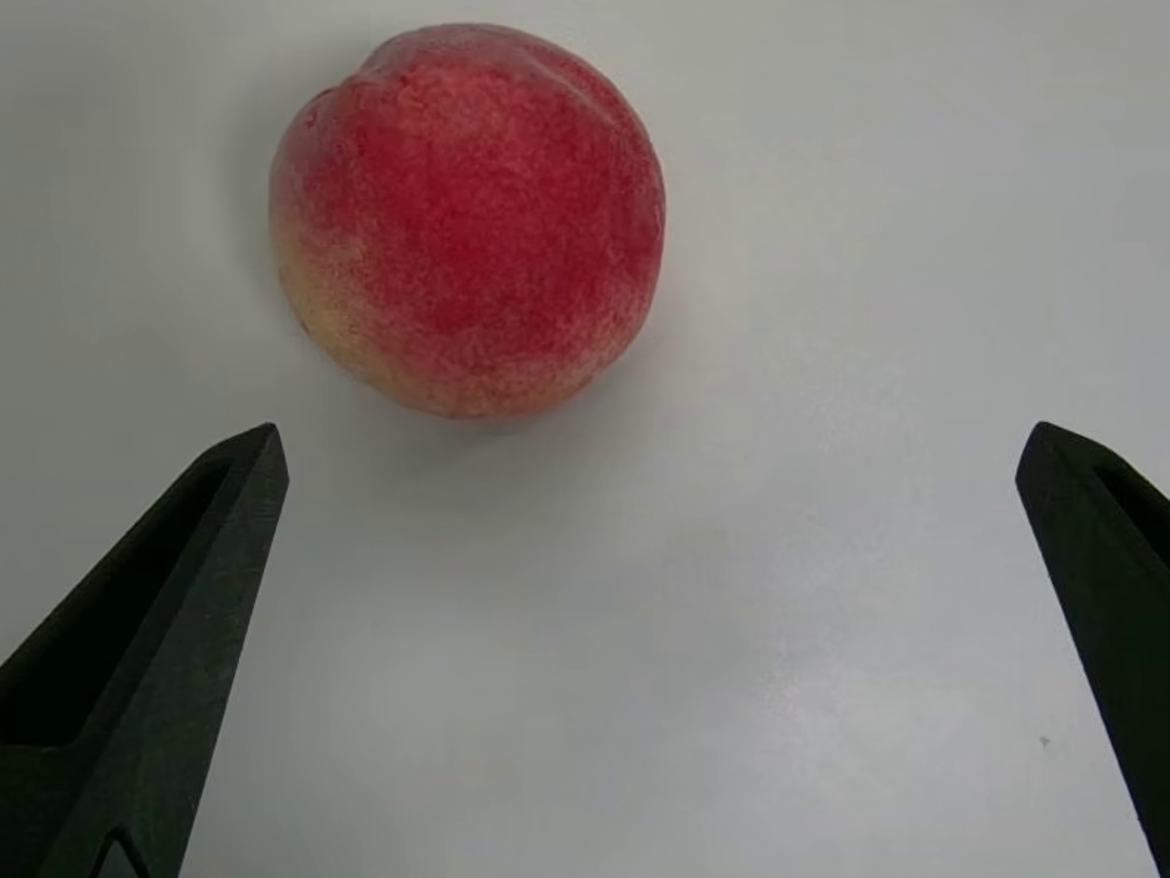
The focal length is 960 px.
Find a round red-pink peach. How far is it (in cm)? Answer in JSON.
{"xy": [466, 219], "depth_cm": 14.9}
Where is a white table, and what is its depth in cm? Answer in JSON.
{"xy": [794, 698], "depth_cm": 23.9}
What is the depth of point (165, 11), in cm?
22.6
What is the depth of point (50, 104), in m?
0.224
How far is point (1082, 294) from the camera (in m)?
0.243
